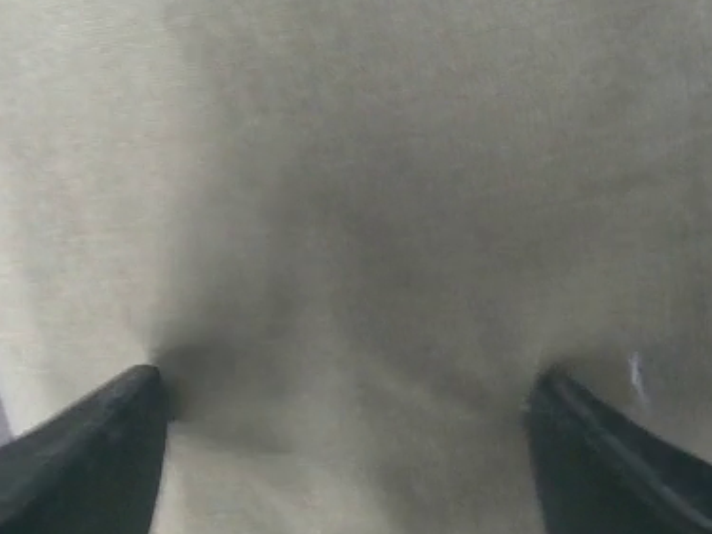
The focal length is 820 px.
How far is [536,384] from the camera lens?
0.456ft

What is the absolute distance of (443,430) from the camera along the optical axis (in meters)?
0.146

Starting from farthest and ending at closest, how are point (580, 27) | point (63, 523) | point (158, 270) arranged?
point (158, 270) > point (580, 27) > point (63, 523)

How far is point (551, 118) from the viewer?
0.128 meters

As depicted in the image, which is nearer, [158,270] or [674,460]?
[674,460]

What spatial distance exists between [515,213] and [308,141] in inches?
1.40

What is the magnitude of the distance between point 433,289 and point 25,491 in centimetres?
7.4

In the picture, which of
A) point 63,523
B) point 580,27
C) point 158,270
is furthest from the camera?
point 158,270

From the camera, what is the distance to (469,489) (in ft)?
0.481

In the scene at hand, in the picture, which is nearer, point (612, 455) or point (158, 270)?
point (612, 455)

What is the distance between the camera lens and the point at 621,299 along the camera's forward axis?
5.30 inches

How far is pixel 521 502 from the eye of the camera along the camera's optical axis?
0.476 ft

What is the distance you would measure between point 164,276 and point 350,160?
0.039 m

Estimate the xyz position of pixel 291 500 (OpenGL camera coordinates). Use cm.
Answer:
(-1.2, -4.4, -15.4)

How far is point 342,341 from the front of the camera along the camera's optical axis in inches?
5.64

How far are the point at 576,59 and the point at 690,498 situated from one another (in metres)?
0.067

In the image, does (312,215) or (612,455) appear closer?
(612,455)

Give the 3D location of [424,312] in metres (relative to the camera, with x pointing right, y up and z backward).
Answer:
(0.012, -0.008, -0.141)

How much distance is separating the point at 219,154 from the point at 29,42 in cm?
3.7

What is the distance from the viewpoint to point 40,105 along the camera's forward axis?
139 mm

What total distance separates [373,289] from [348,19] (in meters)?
0.044

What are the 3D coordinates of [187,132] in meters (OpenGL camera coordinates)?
(-0.027, 0.022, -0.135)

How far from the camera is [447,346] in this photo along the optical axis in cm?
14.3
